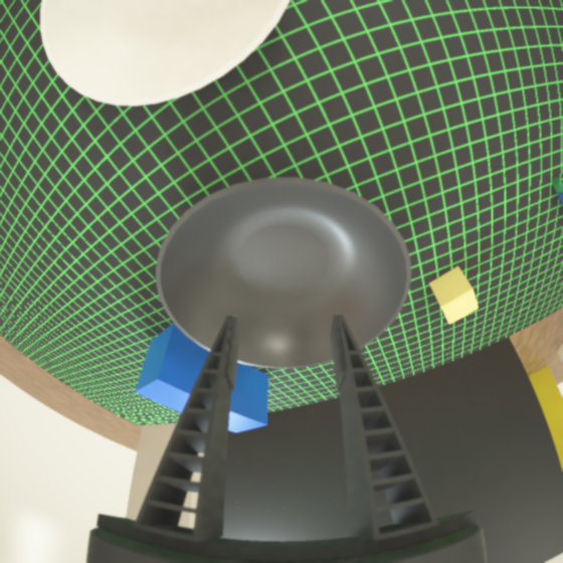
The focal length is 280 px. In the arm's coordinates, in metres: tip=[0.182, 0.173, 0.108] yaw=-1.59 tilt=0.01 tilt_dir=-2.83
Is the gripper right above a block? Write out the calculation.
Block: at (180, 373)
Spot straight below the gripper: (283, 249)
Offset right in the image: about -0.093 m
Offset up in the image: about -0.100 m
Image right, in the arm's axes = (cos(yaw), sin(yaw)) = (cos(-1.59), sin(-1.59)) = (-0.019, -1.000)
Image up, in the arm's axes = (-sin(yaw), cos(yaw)) = (1.000, -0.019)
Move = offset right * image right + offset up * image up = -0.093 * (-0.019, -1.000) + (-0.100) * (1.000, -0.019) = (-0.098, 0.095) m
Target = tip + move = (0.182, 0.173) + (-0.098, 0.095) = (0.084, 0.268) m
Distance to move = sqrt((-0.098)^2 + 0.095^2) = 0.136 m
Lined up (within 0.02 m)? 0.136 >= 0.02, so no
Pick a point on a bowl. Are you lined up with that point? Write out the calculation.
Bowl: at (283, 269)
Spot straight below the gripper: (283, 249)
Offset right in the image: about -0.001 m
Offset up in the image: about -0.019 m
Image right, in the arm's axes = (cos(yaw), sin(yaw)) = (cos(-1.59), sin(-1.59)) = (-0.019, -1.000)
Image up, in the arm's axes = (-sin(yaw), cos(yaw)) = (1.000, -0.019)
Move = offset right * image right + offset up * image up = -0.001 * (-0.019, -1.000) + (-0.019) * (1.000, -0.019) = (-0.019, 0.001) m
Target = tip + move = (0.182, 0.173) + (-0.019, 0.001) = (0.163, 0.174) m
Distance to move = sqrt((-0.019)^2 + 0.001^2) = 0.019 m
Lined up (within 0.02 m)? 0.019 < 0.02, so yes
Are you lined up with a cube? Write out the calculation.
Cube: at (454, 295)
Spot straight below the gripper: (283, 249)
Offset right in the image: about 0.137 m
Offset up in the image: about -0.028 m
Image right, in the arm's axes = (cos(yaw), sin(yaw)) = (cos(-1.59), sin(-1.59)) = (-0.019, -1.000)
Image up, in the arm's axes = (-sin(yaw), cos(yaw)) = (1.000, -0.019)
Move = offset right * image right + offset up * image up = 0.137 * (-0.019, -1.000) + (-0.028) * (1.000, -0.019) = (-0.031, -0.136) m
Target = tip + move = (0.182, 0.173) + (-0.031, -0.136) = (0.151, 0.037) m
Distance to move = sqrt((-0.031)^2 + (-0.136)^2) = 0.139 m
Lined up (within 0.02 m)? 0.139 >= 0.02, so no
